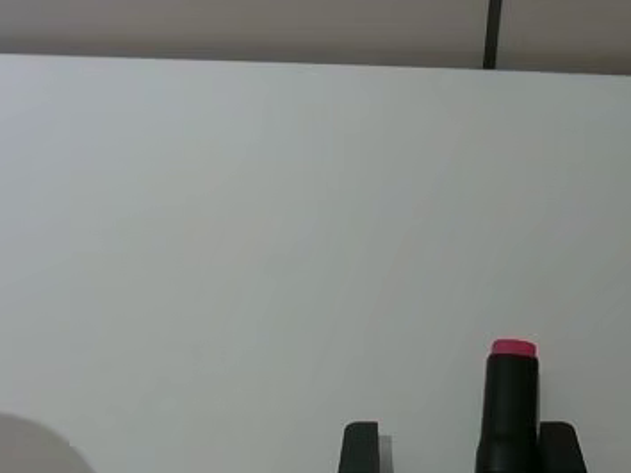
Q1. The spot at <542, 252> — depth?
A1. The camera is 7.9 in from the spot at <542, 252>.

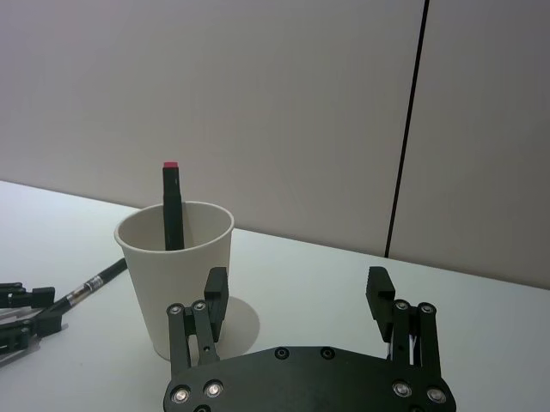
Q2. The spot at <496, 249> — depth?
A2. The camera is 15.0 in from the spot at <496, 249>.

